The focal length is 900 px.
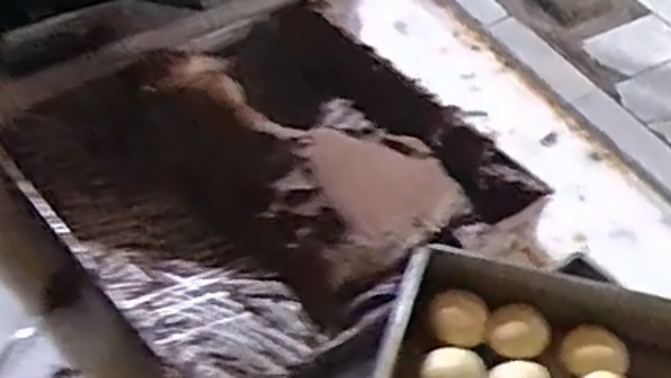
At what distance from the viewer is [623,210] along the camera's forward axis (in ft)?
3.147

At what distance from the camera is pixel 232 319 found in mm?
842

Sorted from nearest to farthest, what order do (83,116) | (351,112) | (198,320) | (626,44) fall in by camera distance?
(198,320)
(83,116)
(351,112)
(626,44)

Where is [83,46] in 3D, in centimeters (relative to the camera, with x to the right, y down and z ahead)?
(-30.0, -17.0, 109.1)

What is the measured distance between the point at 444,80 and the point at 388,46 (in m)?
0.124

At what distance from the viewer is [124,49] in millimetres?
1096

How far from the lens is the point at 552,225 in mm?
996

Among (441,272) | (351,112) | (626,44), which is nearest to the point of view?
(441,272)

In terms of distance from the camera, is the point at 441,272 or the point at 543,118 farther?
the point at 543,118

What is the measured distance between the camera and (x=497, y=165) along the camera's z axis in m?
0.896

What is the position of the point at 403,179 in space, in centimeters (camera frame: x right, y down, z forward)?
(6.7, -0.9, 88.2)

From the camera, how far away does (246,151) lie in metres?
0.886

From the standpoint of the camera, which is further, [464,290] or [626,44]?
[626,44]

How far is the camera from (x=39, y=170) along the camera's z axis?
96.1cm

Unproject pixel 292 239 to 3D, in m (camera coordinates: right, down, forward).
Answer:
(-0.041, 0.048, 0.859)

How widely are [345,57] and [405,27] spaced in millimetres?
256

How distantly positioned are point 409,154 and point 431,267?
18.9 centimetres

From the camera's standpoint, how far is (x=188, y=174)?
0.906 m

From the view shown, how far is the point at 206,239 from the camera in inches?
35.35

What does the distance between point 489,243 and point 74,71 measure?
1.764 ft

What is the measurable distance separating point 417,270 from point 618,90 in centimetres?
191.8

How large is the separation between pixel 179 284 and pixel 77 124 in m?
0.204

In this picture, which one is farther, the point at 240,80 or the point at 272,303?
the point at 240,80
